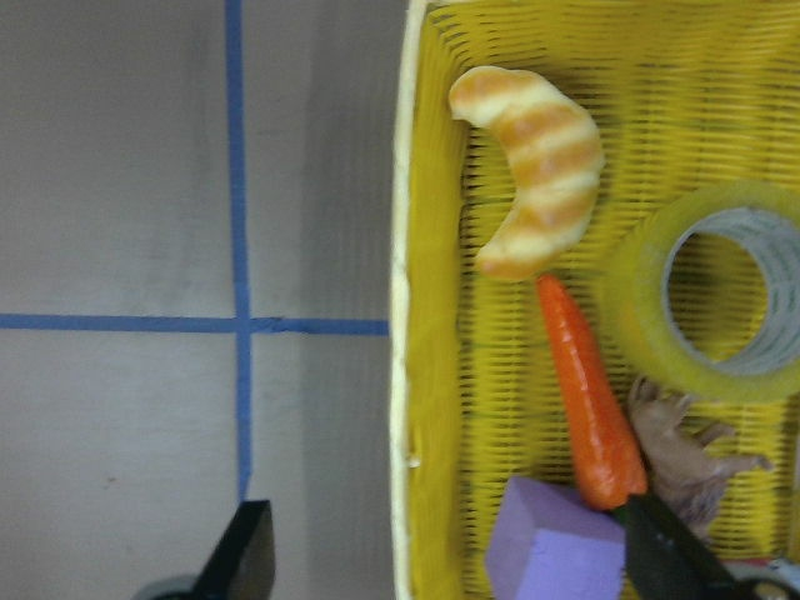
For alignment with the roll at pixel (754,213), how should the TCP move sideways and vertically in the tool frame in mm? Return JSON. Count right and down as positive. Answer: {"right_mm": 165, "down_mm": -88}
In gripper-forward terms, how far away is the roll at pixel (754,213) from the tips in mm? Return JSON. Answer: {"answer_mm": 144}
